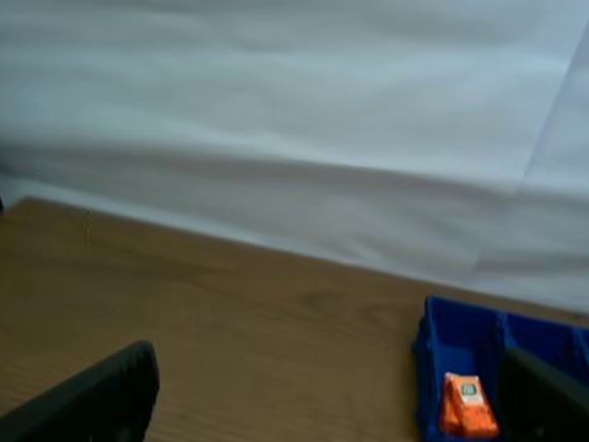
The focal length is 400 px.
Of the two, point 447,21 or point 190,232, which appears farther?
point 190,232

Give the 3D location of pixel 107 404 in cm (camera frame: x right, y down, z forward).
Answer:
(-3.8, 3.7, 8.3)

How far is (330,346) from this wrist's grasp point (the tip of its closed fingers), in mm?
461

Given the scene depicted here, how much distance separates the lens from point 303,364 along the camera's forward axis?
20.02 inches

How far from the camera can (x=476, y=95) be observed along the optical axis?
49.0cm

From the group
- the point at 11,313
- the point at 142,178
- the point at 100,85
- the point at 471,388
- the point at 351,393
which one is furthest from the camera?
the point at 142,178

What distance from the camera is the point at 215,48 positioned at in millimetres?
538

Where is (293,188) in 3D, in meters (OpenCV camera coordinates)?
(0.000, -0.050, 0.619)

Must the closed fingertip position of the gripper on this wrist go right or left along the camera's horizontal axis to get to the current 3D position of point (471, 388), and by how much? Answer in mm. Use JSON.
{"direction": "right", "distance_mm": 197}

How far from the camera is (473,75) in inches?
18.92

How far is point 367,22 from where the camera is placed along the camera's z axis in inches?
18.93

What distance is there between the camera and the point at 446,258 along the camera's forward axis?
624mm

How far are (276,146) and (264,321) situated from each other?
0.824 feet

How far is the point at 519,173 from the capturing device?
522mm

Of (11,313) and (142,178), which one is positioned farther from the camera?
(142,178)

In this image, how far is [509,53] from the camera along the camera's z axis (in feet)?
1.511

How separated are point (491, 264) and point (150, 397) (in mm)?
617

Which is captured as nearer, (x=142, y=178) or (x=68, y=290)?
(x=68, y=290)

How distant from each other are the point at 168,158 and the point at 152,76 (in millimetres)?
125

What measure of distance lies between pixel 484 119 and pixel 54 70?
2.022 ft

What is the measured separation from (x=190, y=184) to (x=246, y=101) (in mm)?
176

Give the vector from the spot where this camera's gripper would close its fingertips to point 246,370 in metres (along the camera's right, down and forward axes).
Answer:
(-0.065, 0.148, 0.398)

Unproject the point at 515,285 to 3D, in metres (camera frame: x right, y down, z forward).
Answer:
(0.361, 0.105, 0.624)

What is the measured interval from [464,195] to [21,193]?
0.767 m

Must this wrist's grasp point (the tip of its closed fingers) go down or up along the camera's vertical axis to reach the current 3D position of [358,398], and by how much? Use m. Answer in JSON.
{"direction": "down", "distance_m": 0.179}

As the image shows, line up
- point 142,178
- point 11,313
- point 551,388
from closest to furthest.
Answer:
point 551,388, point 11,313, point 142,178

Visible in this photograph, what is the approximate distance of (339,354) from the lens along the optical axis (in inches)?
20.73
